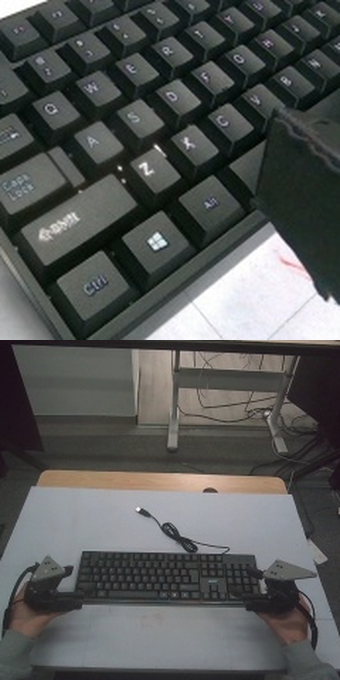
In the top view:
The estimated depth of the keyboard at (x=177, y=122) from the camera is 16.0cm.
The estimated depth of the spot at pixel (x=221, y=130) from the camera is 16.2cm.
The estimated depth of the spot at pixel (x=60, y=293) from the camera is 11.7cm.
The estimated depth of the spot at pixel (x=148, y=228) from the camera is 13.4cm.
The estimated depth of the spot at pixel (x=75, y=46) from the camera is 16.4cm.
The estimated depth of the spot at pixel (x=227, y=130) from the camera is 16.2cm.
